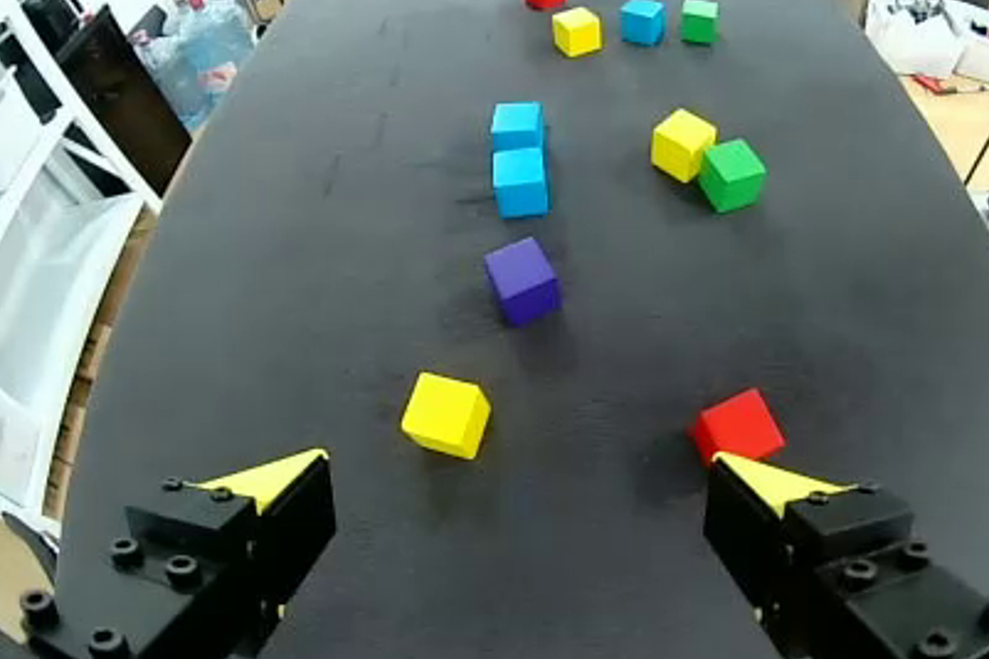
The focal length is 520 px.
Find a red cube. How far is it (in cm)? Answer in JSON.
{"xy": [736, 425], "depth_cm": 20.8}
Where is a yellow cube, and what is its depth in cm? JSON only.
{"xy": [447, 413], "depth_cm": 23.0}
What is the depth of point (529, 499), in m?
0.23
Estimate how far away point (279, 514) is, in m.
0.08
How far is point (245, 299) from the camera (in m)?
0.32
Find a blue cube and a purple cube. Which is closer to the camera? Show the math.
Blue cube: at (519, 171), depth ≈ 30.8 cm
Purple cube: at (524, 277), depth ≈ 26.6 cm
Comparison: 26.6 < 30.8
Closer: purple cube
